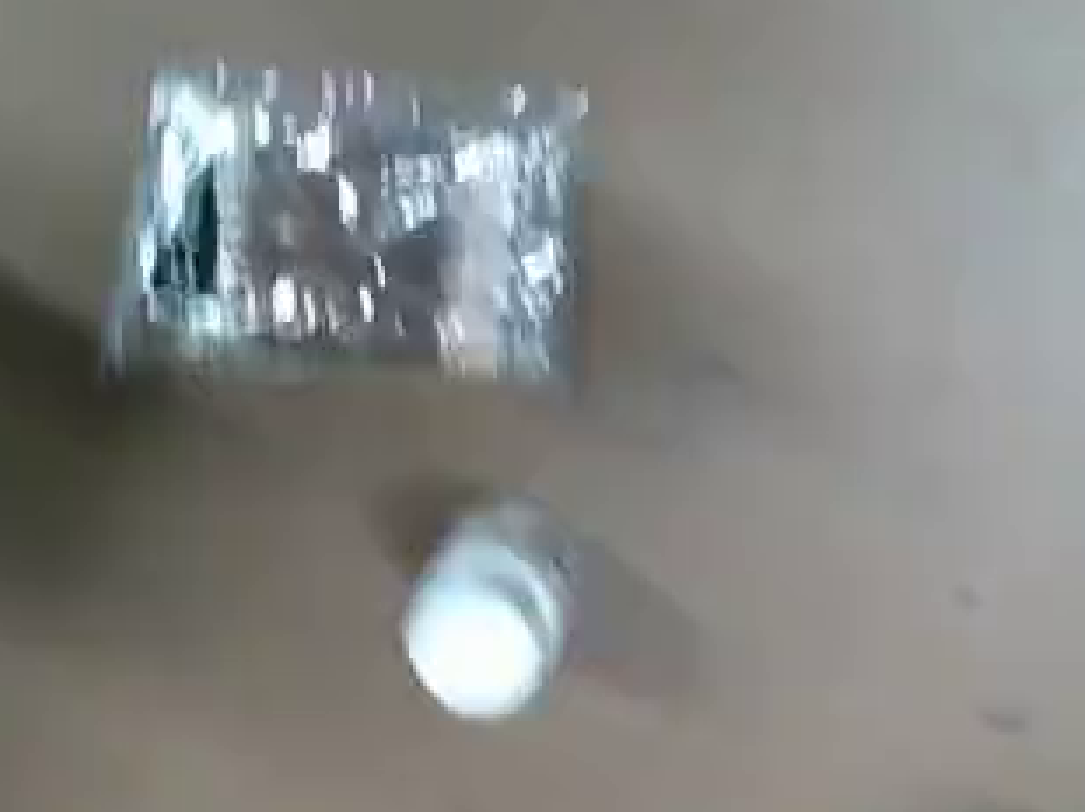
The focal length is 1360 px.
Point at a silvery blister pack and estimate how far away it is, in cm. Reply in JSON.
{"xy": [358, 225], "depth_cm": 34.1}
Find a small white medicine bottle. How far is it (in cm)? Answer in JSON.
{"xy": [484, 614], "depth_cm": 30.4}
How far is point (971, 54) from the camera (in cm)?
30.8
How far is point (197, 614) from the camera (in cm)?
38.2
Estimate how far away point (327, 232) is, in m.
0.343
